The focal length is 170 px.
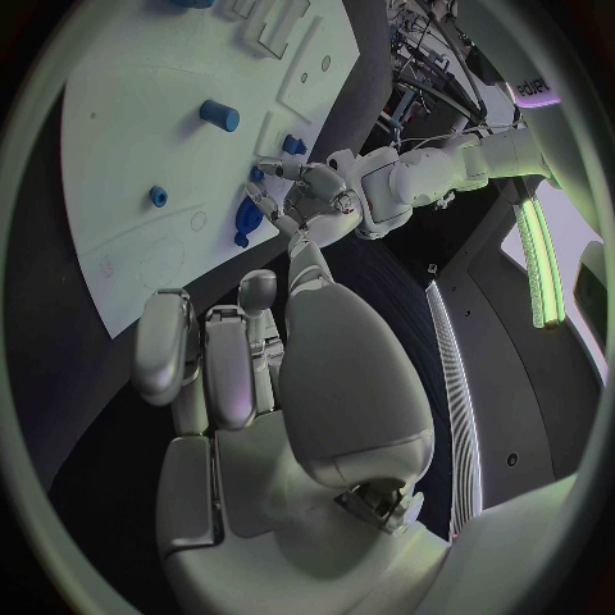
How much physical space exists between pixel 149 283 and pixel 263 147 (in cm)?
20.7

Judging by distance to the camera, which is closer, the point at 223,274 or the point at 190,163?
the point at 190,163

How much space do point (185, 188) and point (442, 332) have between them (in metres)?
2.959

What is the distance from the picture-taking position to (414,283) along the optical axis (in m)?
2.601

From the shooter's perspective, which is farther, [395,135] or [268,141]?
[395,135]

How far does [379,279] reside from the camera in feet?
5.844

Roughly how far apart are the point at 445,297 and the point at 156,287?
3.387m

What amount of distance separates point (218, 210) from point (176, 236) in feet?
0.218

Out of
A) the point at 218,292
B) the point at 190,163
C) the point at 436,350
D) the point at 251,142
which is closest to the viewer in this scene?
the point at 190,163

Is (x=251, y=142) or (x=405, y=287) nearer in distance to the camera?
(x=251, y=142)

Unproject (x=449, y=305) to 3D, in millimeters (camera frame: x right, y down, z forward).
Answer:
(2362, -18, 2199)

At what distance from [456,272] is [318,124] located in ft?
10.773

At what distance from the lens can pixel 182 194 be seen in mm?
143

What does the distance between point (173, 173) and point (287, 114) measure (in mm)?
170

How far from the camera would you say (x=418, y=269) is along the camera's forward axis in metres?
2.681

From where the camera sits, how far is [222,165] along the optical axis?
16.7 centimetres

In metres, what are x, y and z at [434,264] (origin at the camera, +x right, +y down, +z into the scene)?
(2.405, -0.618, 2.566)

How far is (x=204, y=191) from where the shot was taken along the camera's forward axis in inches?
6.60

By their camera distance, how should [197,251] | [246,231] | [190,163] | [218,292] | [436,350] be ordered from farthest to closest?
[436,350] > [218,292] > [246,231] > [197,251] > [190,163]

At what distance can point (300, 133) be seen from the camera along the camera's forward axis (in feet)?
0.786

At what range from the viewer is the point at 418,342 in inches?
61.23

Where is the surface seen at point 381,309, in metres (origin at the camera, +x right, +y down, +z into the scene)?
(0.702, 0.018, 1.457)

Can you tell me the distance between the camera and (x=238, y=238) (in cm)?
27.7
